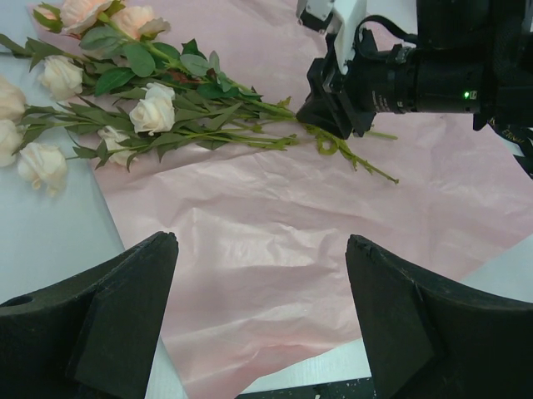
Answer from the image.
Bucketing x into two bins where bin 0 is the left half, which does the small cream rose at <62, 76> fall in, column 1 or column 0? Answer: column 0
If arms enter from the left and right edges of the photo and the nearer arm always does the grasp, should the left arm take the small cream rose at <62, 76>? Answer: yes
